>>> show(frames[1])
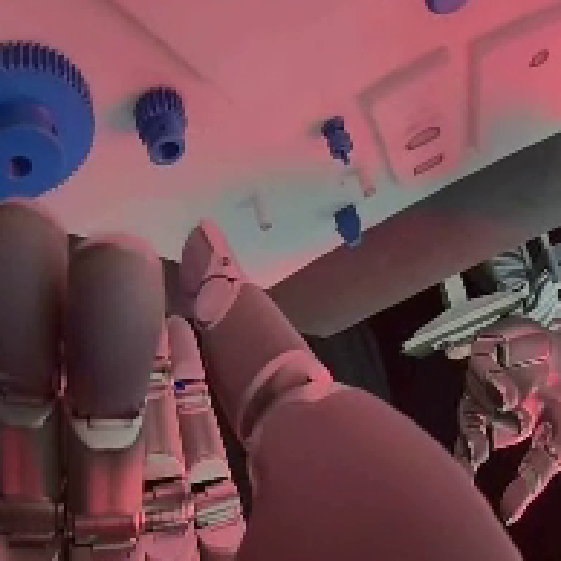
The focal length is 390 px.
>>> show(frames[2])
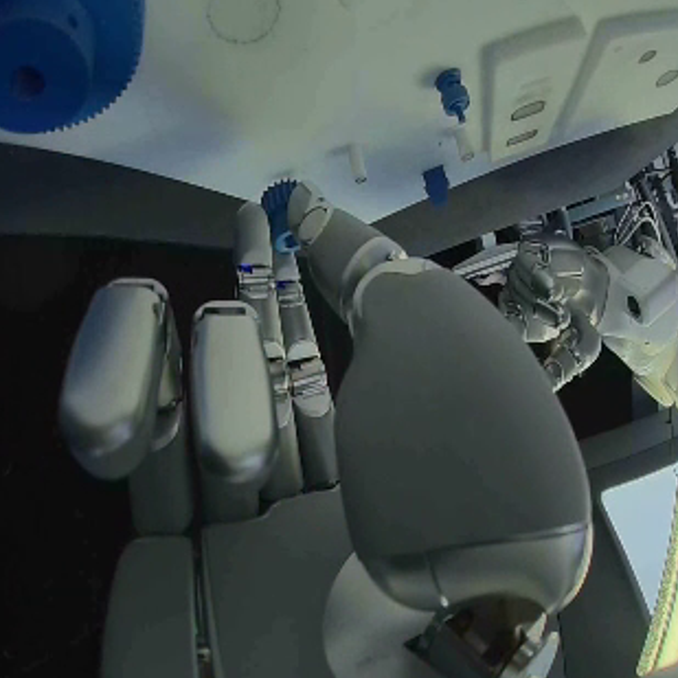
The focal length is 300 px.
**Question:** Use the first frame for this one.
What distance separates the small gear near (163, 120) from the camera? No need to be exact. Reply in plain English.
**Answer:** Roughly 155 millimeters from the viewpoint.

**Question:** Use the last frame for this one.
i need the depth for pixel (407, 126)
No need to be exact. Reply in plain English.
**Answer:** Maybe 154 millimeters.

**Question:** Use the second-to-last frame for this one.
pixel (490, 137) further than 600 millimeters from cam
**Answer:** no

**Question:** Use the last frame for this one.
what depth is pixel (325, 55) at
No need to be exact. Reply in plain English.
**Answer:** I'd estimate 94 millimeters.

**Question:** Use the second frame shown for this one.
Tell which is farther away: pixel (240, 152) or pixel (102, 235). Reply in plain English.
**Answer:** Probably pixel (102, 235).

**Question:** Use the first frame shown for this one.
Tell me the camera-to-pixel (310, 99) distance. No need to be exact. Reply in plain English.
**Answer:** That's 201 millimeters.

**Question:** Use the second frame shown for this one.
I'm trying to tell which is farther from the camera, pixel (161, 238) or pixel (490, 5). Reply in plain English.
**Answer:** That's pixel (161, 238).

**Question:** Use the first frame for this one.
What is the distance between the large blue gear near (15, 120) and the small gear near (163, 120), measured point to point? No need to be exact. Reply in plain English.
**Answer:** Straight line: 58 millimeters.

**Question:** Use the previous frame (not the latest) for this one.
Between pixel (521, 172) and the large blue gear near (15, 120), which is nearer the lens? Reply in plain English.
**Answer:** The large blue gear near (15, 120).

